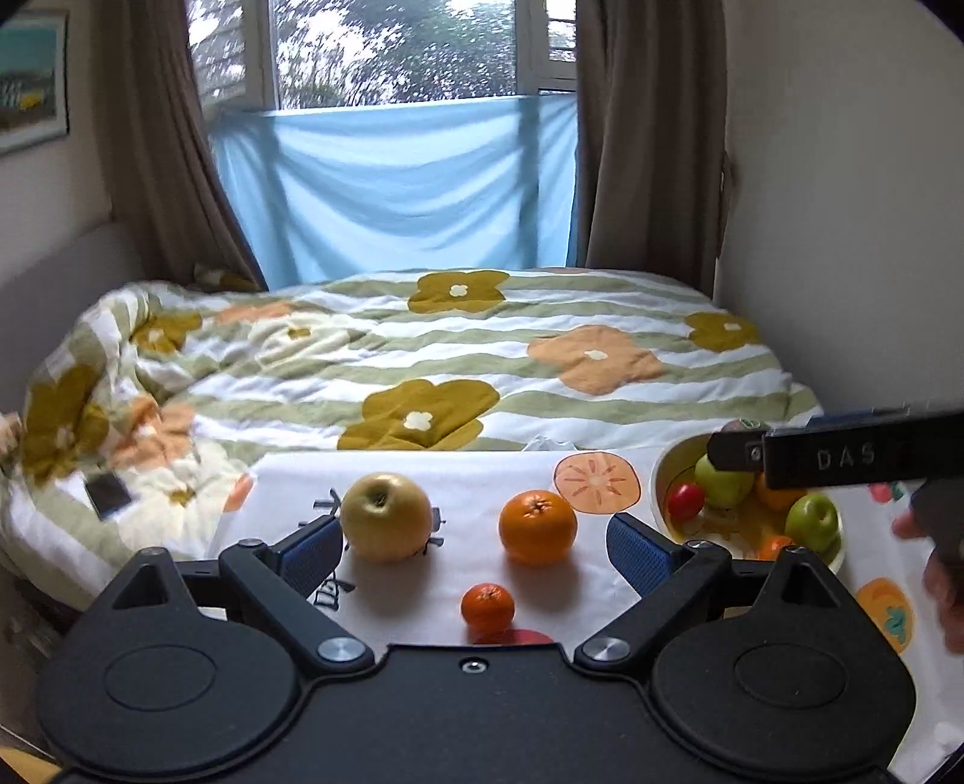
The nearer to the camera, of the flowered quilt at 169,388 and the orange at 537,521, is the orange.
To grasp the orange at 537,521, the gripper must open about 5.9 centimeters.
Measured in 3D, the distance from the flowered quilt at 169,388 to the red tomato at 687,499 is 105.8 centimeters.
